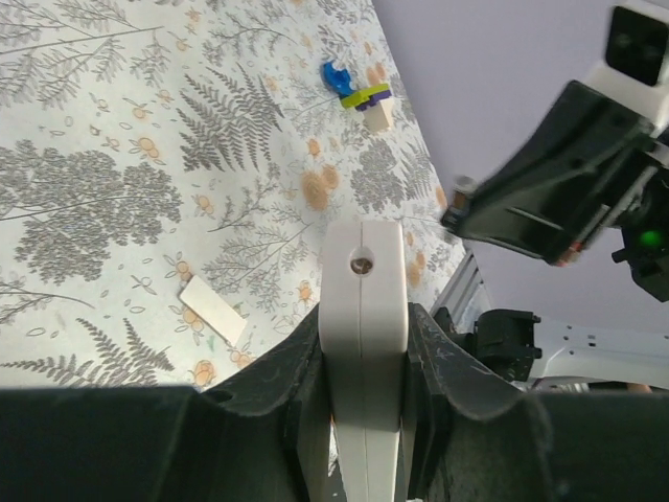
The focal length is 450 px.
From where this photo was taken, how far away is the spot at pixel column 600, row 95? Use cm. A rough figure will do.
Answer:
Around 25 cm.
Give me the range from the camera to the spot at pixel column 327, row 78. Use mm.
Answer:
Around 576 mm.
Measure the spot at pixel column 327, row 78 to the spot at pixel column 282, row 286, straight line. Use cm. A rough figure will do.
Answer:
Around 29 cm.
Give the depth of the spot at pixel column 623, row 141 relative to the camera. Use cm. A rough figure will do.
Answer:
Around 24 cm.
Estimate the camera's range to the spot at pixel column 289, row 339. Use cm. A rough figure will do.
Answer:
Around 11 cm.
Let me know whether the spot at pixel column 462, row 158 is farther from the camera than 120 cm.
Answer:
No.
